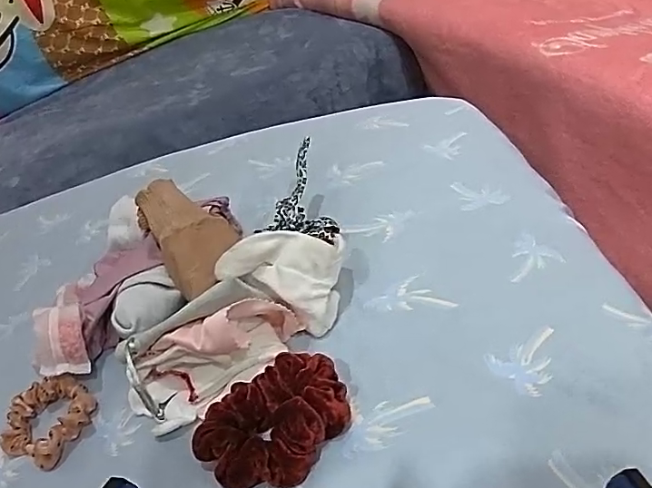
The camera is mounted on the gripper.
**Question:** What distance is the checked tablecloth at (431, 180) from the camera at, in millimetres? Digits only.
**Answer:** not in frame

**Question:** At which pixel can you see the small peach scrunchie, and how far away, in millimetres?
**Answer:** (47, 422), 330 millimeters

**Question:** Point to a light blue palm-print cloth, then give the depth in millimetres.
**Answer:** (456, 360), 325 millimeters

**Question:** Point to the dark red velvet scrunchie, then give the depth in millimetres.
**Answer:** (274, 422), 288 millimeters

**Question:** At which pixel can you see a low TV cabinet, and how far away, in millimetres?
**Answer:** not in the image

